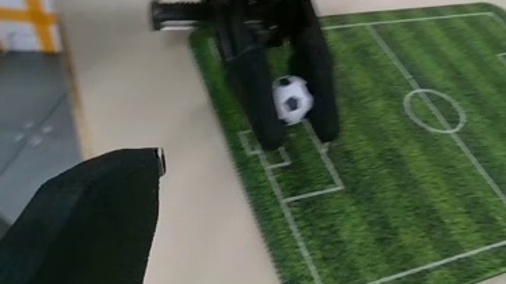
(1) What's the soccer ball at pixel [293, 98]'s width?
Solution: ~1.6 cm
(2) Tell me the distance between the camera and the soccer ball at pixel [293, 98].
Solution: ~24.9 cm
